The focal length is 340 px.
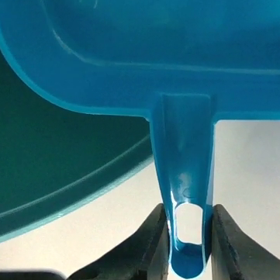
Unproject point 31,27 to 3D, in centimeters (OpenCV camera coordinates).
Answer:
(-3.3, -3.5, 10.9)

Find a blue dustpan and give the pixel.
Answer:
(197, 18)

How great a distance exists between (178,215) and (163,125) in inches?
1.37

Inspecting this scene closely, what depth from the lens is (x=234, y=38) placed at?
0.108 meters

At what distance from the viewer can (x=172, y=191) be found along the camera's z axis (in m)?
0.115

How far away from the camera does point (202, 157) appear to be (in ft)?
0.353

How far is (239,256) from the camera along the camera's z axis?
7.1 cm

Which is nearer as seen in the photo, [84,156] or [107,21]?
[107,21]

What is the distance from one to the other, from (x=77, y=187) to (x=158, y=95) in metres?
0.075

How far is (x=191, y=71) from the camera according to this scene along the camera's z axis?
0.370ft

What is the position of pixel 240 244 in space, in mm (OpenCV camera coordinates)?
(25, 26, 79)

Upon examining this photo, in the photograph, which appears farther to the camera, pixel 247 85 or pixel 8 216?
pixel 8 216

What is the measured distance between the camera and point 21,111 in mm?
170

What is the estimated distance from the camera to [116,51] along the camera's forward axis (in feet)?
0.382

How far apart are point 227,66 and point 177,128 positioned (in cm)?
2.9

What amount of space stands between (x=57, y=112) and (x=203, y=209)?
89 mm

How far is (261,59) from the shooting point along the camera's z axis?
0.108 meters
